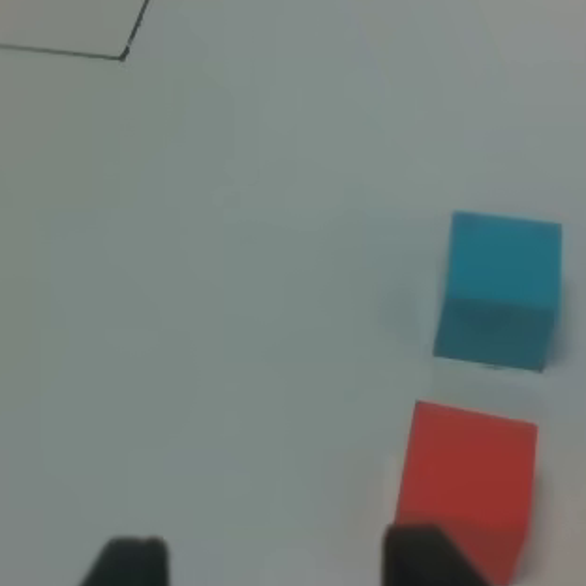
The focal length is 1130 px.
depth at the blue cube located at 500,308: 401 mm
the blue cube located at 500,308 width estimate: 40 mm
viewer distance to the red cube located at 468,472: 354 mm
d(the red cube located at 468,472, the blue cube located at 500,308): 73 mm
